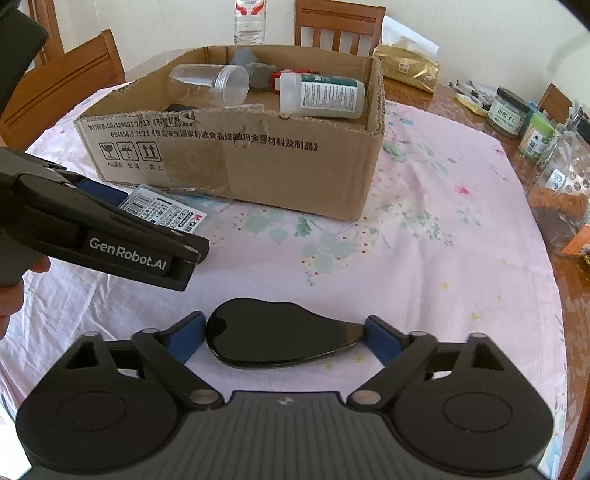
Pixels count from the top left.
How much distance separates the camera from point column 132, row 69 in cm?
approx. 49.1 centimetres
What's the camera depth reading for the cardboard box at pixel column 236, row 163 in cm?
approx. 17.3 centimetres
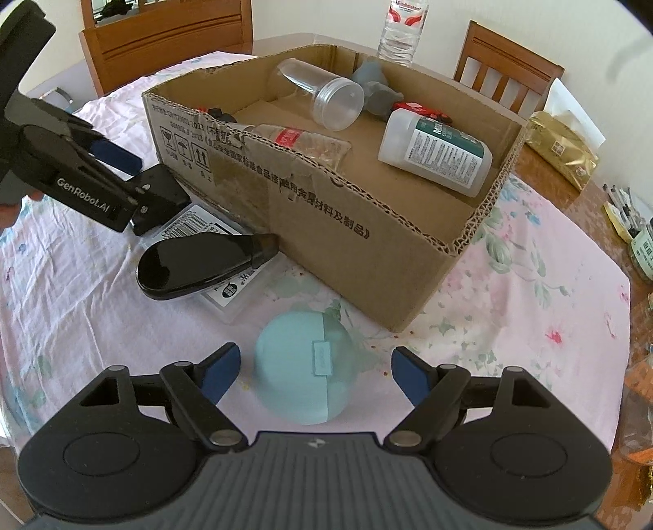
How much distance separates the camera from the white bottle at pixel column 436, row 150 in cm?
approx. 19.1 centimetres
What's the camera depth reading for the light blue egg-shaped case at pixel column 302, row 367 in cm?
approx. 12.3 centimetres
